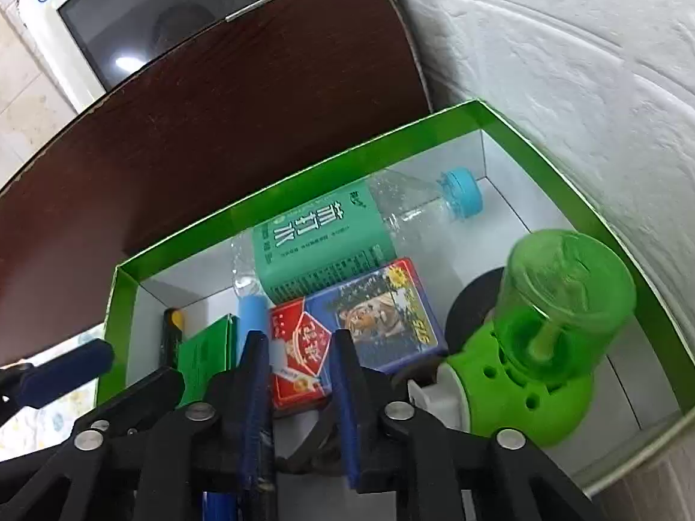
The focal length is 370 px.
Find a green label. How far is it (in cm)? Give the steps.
Location: (334, 237)
Edges: (256, 267), (382, 218)
Span in pixels = √((382 − 256)² + (267 − 218)²) = 135 px
Real span ≈ 7.1 cm
Distance from the camera = focal length × real span / span in pixels = 370 × 7.1 / 135 = 19.5 cm
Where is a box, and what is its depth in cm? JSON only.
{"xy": [384, 307], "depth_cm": 17.0}
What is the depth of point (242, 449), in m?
0.070
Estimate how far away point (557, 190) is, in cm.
14.1
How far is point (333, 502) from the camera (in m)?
0.149
